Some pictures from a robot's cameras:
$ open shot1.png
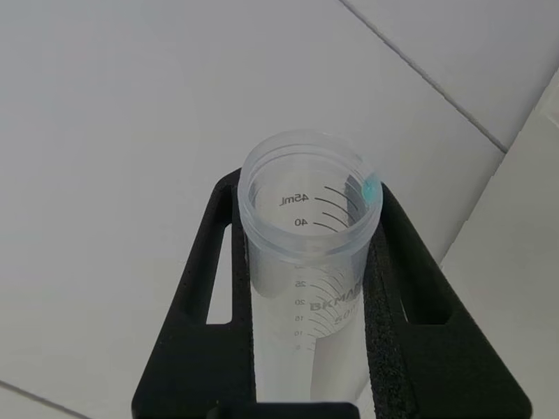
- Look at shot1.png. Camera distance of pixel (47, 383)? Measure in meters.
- 0.336 metres
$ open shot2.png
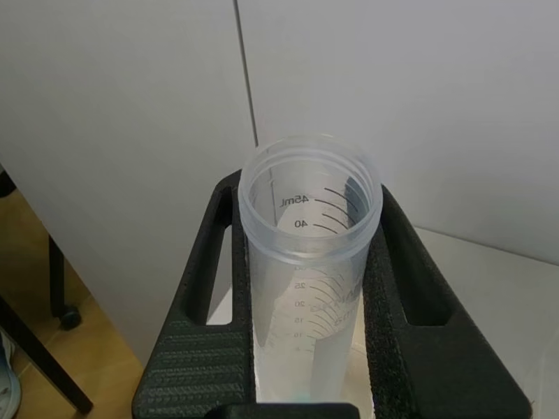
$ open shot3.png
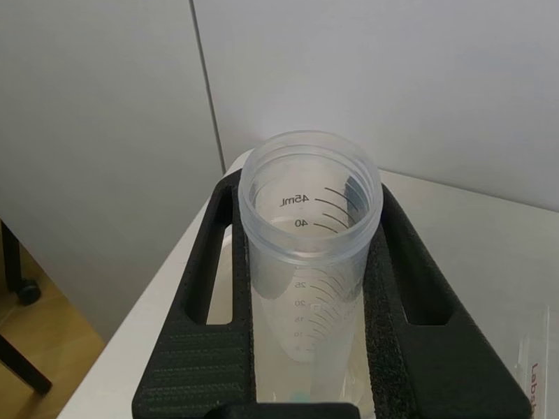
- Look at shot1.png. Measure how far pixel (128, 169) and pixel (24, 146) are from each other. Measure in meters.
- 0.072 metres
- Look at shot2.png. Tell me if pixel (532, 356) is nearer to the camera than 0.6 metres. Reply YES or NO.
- YES
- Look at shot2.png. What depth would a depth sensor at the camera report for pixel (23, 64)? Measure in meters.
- 0.446 metres
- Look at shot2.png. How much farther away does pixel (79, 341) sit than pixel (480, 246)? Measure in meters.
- 0.898 metres
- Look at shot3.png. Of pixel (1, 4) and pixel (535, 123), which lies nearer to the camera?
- pixel (535, 123)
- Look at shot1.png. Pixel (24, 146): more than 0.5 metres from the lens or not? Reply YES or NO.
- NO
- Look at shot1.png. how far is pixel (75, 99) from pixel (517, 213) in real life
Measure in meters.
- 0.377 metres
